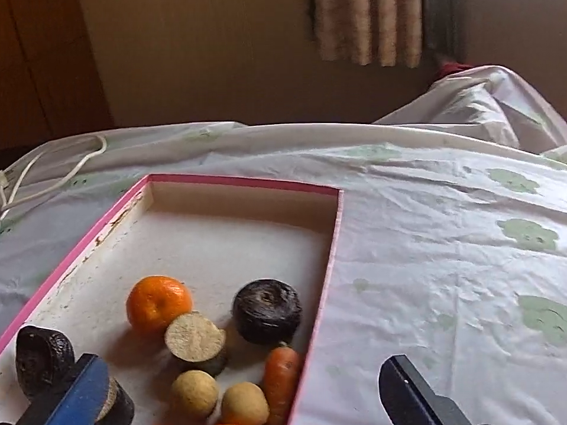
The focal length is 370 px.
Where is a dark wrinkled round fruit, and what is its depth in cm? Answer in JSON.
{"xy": [267, 310], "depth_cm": 20.6}
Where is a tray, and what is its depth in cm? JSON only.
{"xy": [214, 233], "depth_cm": 30.5}
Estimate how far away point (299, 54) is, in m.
1.113
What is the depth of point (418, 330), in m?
0.210
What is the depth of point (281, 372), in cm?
18.0
